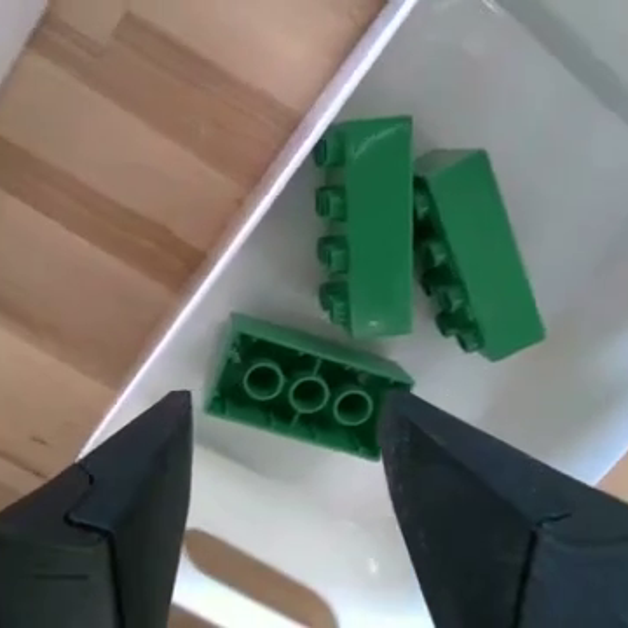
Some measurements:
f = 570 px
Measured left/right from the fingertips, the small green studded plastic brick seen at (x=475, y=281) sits 6.2 cm to the right.
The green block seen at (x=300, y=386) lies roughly 9.2 cm from the fingertips.
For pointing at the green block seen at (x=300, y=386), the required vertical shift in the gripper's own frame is down.
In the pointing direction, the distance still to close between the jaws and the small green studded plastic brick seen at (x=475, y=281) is 7.2 cm.
